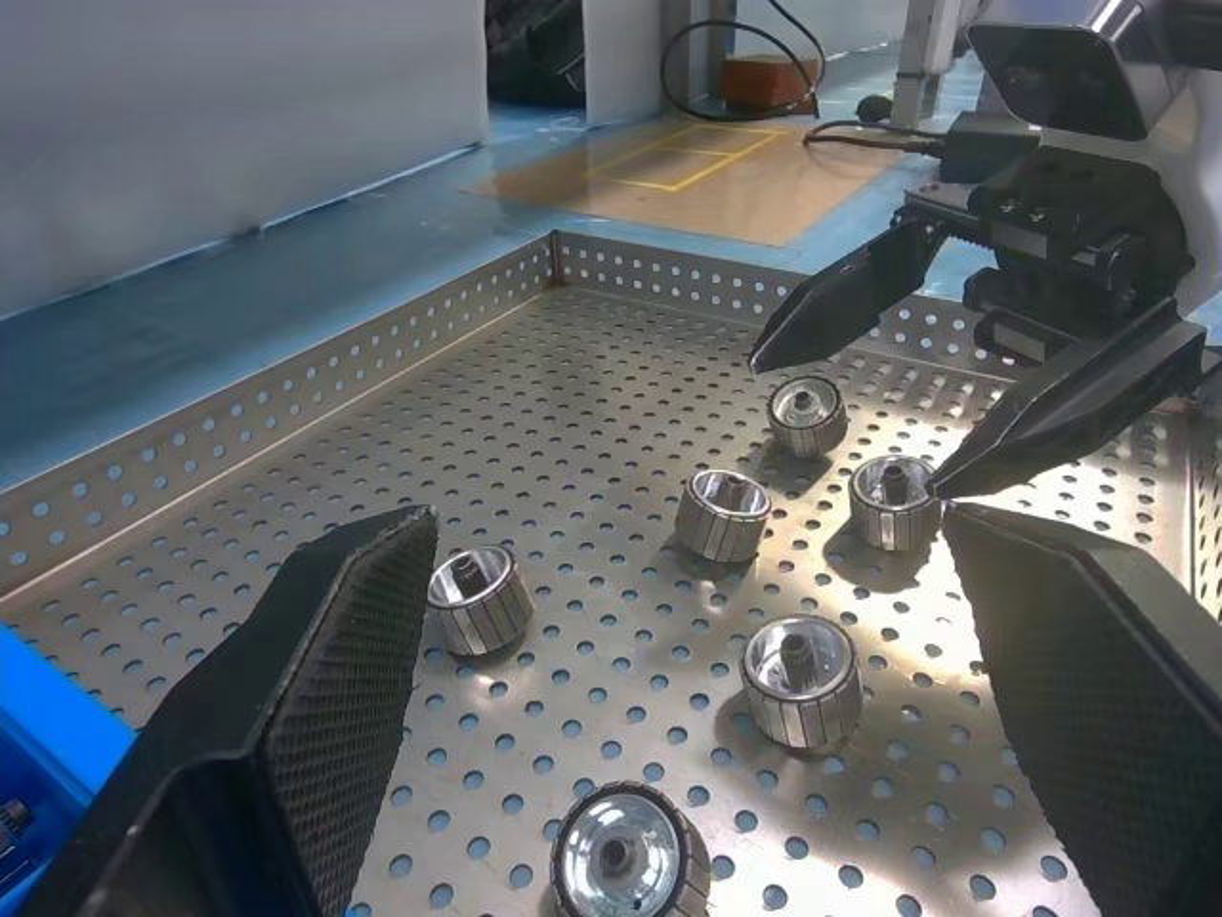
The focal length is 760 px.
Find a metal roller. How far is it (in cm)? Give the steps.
Position in the image: (799, 660)
Edge pixels: (787, 618), (819, 746)
Apparent size = √((819 − 787)² + (746 − 618)²) = 132 px
Real size ≈ 4.0 cm
Depth = focal length × real size / apparent size = 760 × 4.0 / 132 = 23.0 cm
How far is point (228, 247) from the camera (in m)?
0.677
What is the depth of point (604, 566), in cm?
30.3
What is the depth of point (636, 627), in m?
0.275
